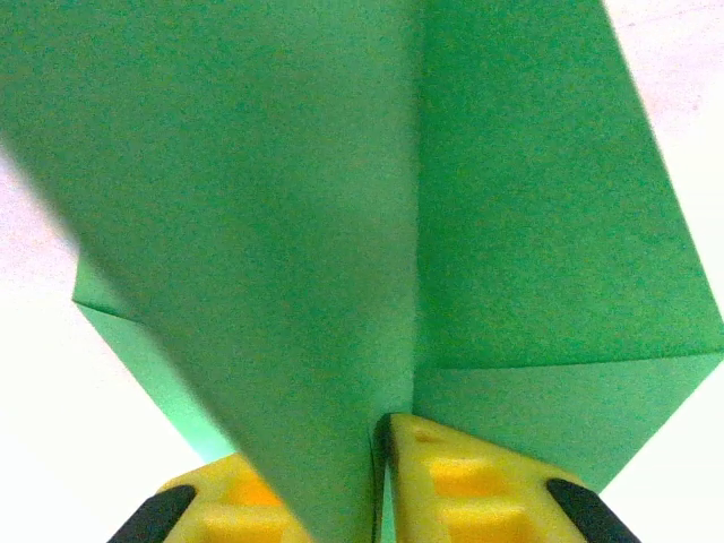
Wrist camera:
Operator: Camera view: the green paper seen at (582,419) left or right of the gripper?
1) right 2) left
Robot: 1) right
